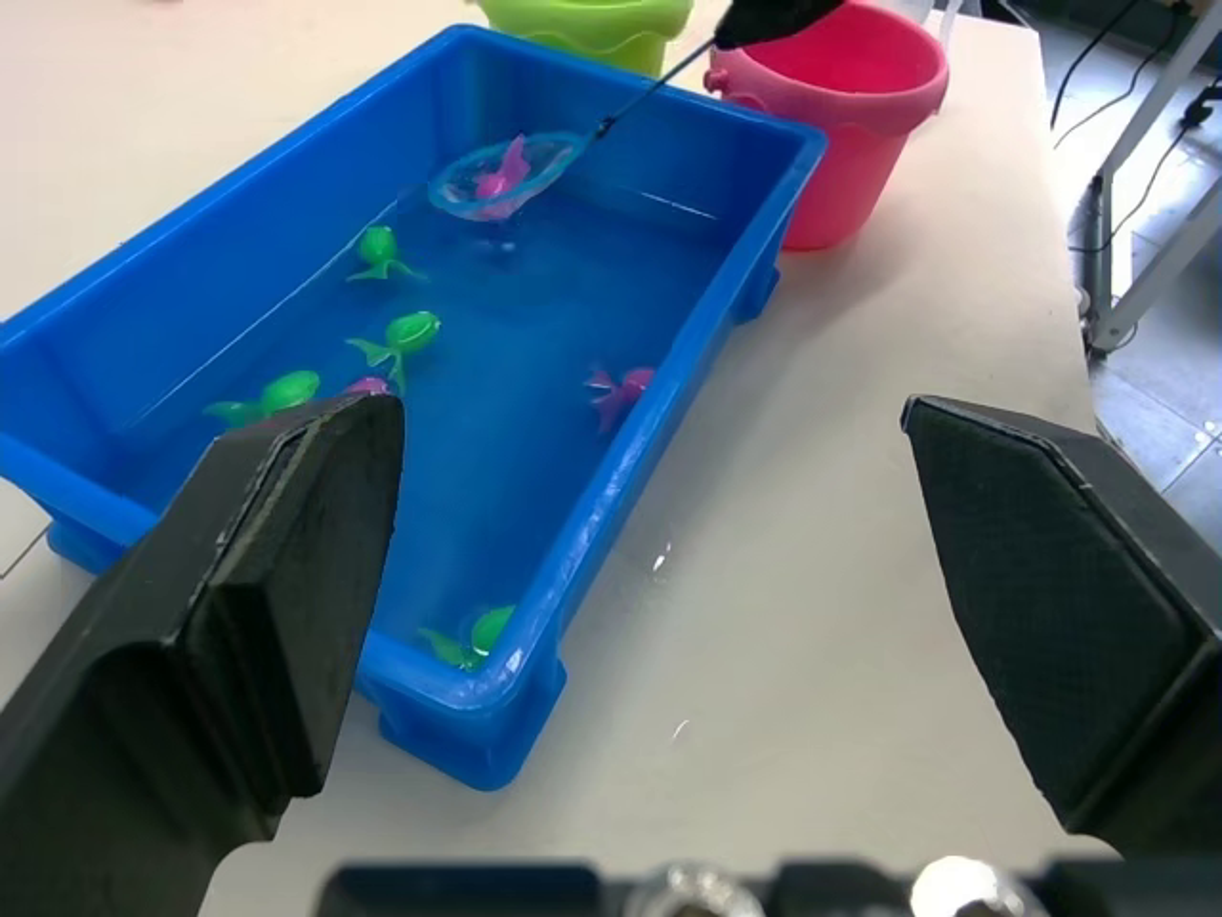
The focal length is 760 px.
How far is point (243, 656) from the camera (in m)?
0.060
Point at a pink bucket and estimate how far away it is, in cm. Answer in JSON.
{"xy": [892, 58], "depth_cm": 39.3}
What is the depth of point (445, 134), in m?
0.378
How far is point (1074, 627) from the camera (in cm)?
6.7
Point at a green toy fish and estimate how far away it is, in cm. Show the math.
Location: (291, 386)
Opposite edges: (222, 418), (319, 379)
Size in the image = √((319 − 222)² + (418 − 379)²) = 105 px
True size ≈ 3.9 cm
Depth = focal length × true size ÷ size in the image = 760 × 3.9 ÷ 105 = 28.2 cm
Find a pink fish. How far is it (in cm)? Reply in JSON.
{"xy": [613, 392], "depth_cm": 31.9}
